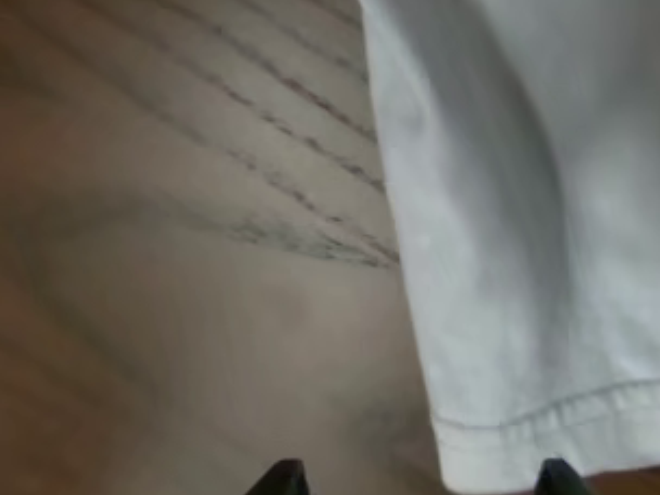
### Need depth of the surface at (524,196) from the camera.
132 mm

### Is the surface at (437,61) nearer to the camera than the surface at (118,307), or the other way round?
The surface at (437,61)

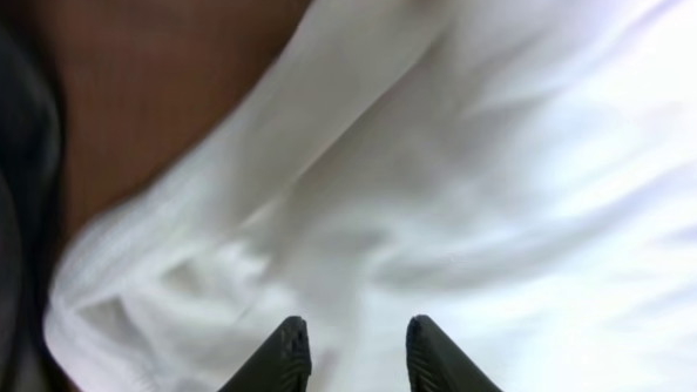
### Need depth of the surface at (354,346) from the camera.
149 mm

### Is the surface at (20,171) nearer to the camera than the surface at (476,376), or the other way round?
The surface at (476,376)

